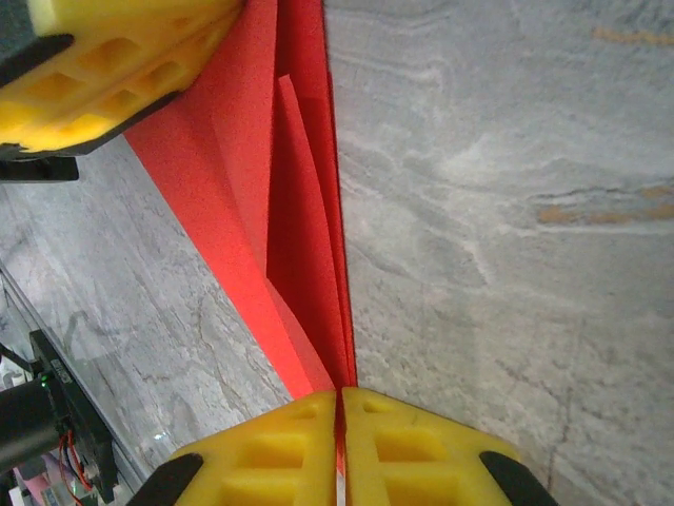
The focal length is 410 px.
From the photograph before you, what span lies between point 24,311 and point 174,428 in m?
0.40

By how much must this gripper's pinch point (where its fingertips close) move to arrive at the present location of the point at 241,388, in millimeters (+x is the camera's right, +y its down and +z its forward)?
(-32, 8, 38)

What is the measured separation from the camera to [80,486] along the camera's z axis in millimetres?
350

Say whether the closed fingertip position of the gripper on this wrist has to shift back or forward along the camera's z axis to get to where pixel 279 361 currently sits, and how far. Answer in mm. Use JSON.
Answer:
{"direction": "forward", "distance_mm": 17}

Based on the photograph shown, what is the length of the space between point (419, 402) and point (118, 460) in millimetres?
303

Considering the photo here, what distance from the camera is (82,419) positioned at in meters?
0.31

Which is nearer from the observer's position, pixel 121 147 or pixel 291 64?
pixel 291 64

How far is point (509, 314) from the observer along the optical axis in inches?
2.49

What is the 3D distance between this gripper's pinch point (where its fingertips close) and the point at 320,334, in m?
0.02

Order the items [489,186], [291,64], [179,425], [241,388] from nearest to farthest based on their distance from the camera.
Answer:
[489,186]
[291,64]
[241,388]
[179,425]

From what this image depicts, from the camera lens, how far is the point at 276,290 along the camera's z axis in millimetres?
104

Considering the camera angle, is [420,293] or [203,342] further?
[203,342]

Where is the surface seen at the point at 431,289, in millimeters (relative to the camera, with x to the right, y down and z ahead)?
(16, 6, 72)

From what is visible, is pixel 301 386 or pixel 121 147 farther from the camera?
pixel 121 147

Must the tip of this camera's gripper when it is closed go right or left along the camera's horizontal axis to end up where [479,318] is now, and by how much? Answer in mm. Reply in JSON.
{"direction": "right", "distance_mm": 22}

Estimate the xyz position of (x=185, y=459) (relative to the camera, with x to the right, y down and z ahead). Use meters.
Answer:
(-0.024, 0.032, 0.063)

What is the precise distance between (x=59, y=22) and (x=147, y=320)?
0.458ft

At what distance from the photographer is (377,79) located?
7.1cm

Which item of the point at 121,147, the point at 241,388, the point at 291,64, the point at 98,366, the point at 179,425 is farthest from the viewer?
the point at 98,366

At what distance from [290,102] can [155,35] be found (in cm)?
2.8

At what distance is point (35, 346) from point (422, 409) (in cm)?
45.9

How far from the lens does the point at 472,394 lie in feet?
0.23

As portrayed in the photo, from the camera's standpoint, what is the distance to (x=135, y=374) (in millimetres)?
213

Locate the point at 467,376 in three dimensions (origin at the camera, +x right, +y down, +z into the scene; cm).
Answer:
(2.2, 2.1, 7.1)

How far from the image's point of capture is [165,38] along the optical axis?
0.08 meters

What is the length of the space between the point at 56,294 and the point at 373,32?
0.34 meters

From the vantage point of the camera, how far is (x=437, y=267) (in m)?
0.07
